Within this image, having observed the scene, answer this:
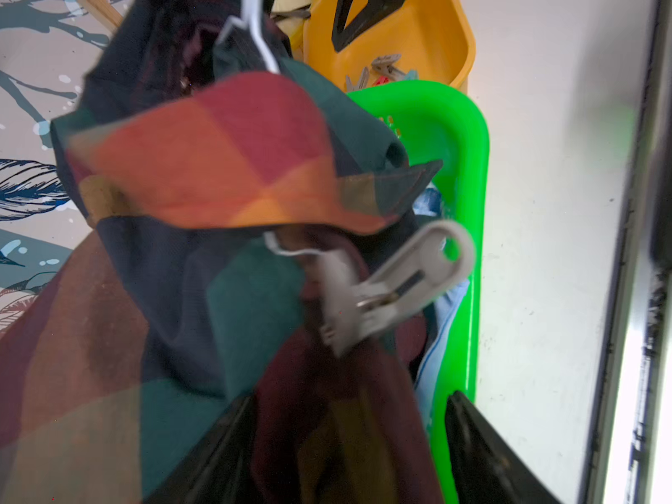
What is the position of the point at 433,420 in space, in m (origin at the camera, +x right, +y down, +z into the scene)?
(0.046, 0.074, 0.132)

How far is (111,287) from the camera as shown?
5.28 inches

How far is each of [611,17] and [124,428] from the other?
0.444m

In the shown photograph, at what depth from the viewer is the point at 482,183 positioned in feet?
0.506

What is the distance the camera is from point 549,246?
0.214m

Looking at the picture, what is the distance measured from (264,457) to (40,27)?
71.6 centimetres

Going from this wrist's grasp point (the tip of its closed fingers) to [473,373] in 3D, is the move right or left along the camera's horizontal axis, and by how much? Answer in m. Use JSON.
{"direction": "right", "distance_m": 0.060}

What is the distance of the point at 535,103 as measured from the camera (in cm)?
25.4

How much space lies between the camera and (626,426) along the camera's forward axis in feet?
0.553

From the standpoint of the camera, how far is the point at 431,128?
0.671 ft

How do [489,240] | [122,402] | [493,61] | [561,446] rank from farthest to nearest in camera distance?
1. [493,61]
2. [489,240]
3. [561,446]
4. [122,402]

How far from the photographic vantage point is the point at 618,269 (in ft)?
0.629

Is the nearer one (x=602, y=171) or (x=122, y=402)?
(x=122, y=402)

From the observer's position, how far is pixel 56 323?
128 millimetres

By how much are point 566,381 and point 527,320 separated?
41mm

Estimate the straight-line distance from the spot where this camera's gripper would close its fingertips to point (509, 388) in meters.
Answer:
0.163

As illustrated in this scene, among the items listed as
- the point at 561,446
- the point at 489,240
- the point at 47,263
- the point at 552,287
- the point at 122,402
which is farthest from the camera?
the point at 47,263

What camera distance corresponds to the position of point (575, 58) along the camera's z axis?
0.823 ft

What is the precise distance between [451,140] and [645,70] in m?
0.193

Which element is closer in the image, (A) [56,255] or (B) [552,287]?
(B) [552,287]

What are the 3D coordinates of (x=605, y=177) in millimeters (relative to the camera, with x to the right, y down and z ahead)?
(209, -54, 212)

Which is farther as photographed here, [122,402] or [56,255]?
[56,255]

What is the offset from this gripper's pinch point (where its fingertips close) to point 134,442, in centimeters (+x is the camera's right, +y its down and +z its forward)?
(-7.4, 1.4, 0.7)

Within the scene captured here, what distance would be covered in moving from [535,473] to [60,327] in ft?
0.895

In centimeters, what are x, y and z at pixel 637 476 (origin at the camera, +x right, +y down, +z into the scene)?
(17.5, 12.2, 16.1)

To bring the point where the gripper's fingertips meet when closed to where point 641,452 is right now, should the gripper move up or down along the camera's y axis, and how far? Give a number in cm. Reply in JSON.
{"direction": "down", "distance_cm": 6.2}

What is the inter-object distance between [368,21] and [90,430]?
0.279 meters
